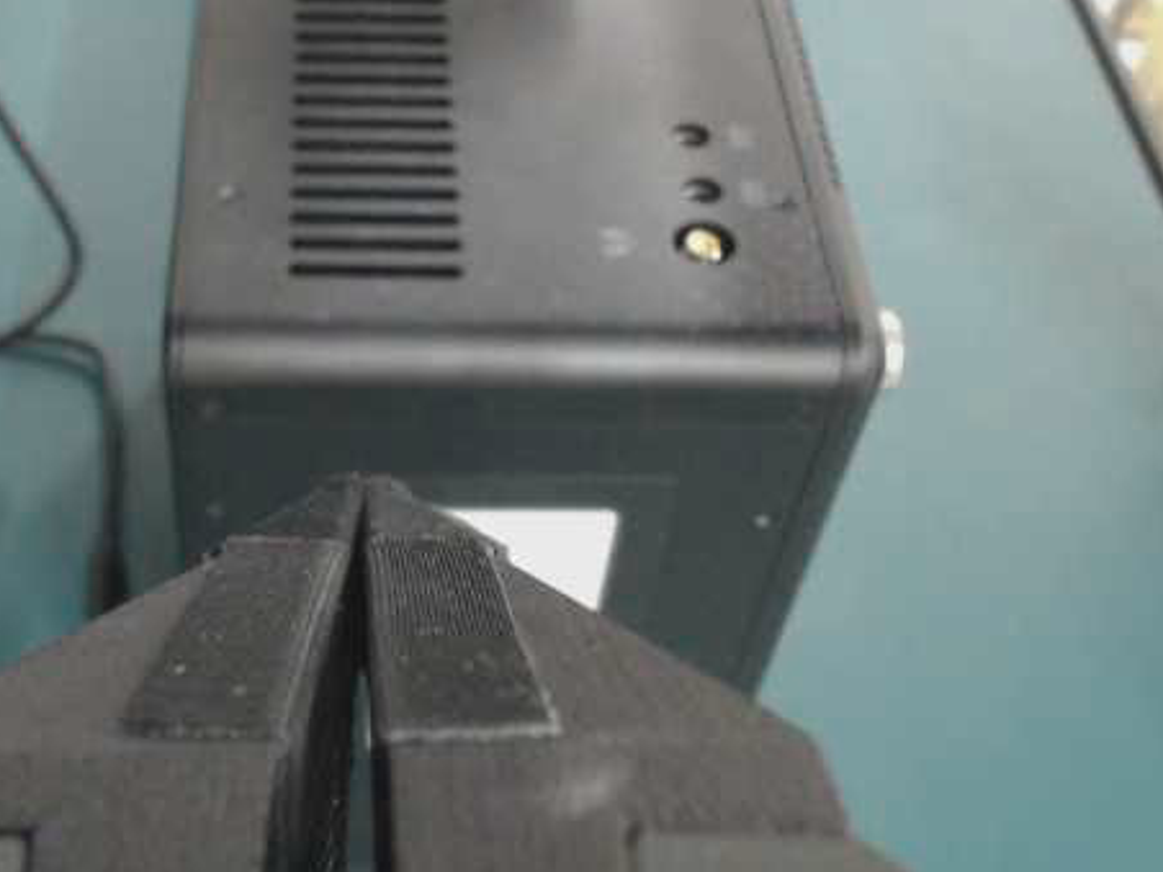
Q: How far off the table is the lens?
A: The camera is at 15.2 inches.
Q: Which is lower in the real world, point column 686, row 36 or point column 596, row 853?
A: It's point column 686, row 36.
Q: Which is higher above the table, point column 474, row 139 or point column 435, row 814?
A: It's point column 435, row 814.
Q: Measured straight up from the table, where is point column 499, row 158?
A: It's 7.7 inches up.
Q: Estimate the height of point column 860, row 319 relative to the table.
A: It's 7.6 inches up.
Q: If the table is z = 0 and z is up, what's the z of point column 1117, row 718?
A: Its height is 0.0 inches.
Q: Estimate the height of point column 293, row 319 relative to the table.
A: Its height is 7.6 inches.
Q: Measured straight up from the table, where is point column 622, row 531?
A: Its height is 5.9 inches.
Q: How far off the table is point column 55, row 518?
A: It's 0.0 inches up.
